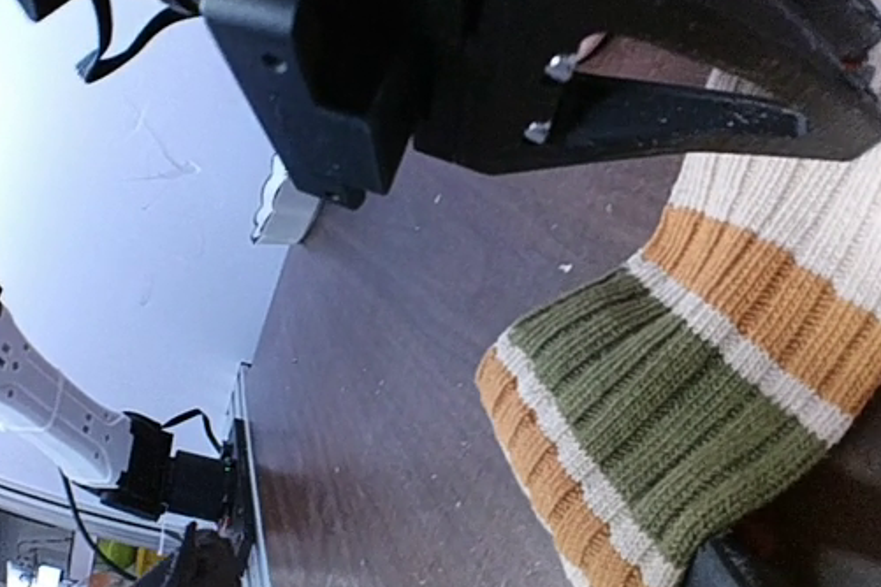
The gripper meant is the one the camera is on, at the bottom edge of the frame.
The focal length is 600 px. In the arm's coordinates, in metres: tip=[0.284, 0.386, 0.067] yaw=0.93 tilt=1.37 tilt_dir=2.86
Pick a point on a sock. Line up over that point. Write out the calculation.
Sock: pixel (670, 396)
Going straight down, the gripper lands at: (583, 574)
Offset right in the image ~ 0.026 m
Offset up in the image ~ 0.028 m
Image right, in the arm's axes = (cos(yaw), sin(yaw)) = (cos(0.93), sin(0.93)) = (0.598, 0.802)
Image up, in the arm's axes = (-sin(yaw), cos(yaw)) = (-0.802, 0.598)
Move = offset right * image right + offset up * image up = 0.026 * (0.598, 0.802) + 0.028 * (-0.802, 0.598) = (-0.007, 0.038) m
New position = tip + move = (0.284, 0.386) + (-0.007, 0.038) = (0.277, 0.424) m
Distance to move = sqrt((-0.007)**2 + 0.038**2) = 0.039 m
Lined up to begin with (within 0.02 m)? 0.039 >= 0.02, so no
